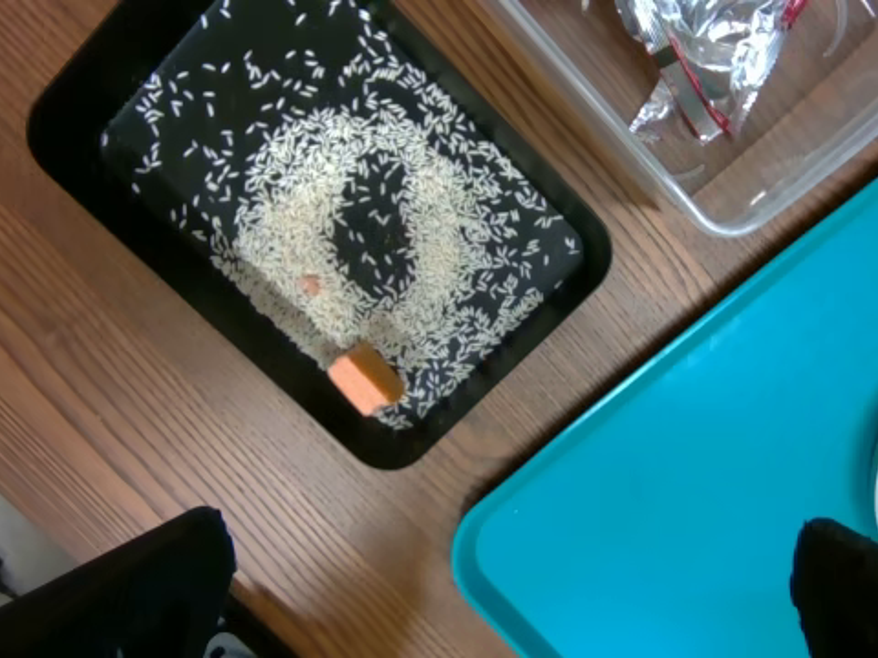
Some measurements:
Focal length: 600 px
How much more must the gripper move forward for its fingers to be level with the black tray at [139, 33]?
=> 10.7 inches
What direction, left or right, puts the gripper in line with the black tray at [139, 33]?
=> left
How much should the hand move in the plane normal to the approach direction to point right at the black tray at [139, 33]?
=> 7.7 inches left / 3.0 inches up
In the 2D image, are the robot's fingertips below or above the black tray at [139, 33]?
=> below
